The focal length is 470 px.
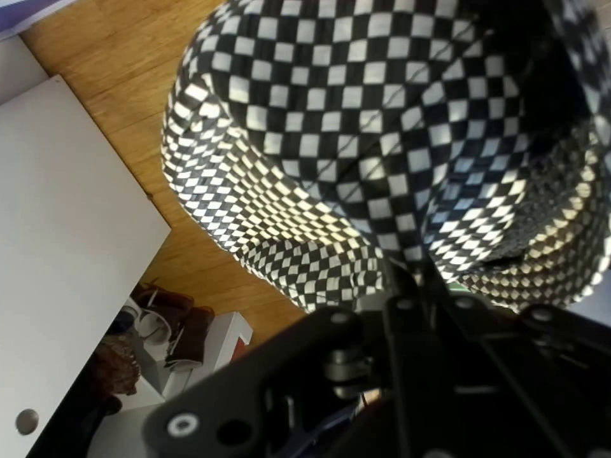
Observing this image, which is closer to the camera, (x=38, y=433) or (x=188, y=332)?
(x=38, y=433)

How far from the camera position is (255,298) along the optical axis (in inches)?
86.29

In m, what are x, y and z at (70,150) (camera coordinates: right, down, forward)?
(-0.781, -0.261, 1.589)

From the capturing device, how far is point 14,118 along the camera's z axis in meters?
1.418

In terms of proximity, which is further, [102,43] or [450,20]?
[102,43]

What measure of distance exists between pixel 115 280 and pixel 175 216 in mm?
400

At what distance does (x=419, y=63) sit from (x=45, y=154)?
5.278ft

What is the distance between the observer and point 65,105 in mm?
1622

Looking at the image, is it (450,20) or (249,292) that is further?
(249,292)

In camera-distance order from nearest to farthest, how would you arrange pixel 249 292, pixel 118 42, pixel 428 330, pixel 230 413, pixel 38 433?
pixel 230 413
pixel 428 330
pixel 38 433
pixel 118 42
pixel 249 292

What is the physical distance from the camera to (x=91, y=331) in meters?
1.513

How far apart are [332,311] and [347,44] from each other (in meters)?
0.077

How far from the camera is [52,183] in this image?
4.887 ft

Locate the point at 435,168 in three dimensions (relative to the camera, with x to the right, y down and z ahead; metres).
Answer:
(0.038, -0.018, 0.137)

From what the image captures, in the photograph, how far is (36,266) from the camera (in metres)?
1.370

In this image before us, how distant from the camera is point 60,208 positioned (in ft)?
4.902

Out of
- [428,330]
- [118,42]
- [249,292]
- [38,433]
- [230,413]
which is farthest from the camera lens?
[249,292]

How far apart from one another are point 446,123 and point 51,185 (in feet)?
5.202

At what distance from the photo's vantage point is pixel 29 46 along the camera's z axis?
62.69 inches

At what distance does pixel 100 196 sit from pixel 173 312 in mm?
775

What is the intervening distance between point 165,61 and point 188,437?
1.668m

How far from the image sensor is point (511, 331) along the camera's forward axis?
0.355 feet

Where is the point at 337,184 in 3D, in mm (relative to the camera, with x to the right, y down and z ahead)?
(10, -13, 139)
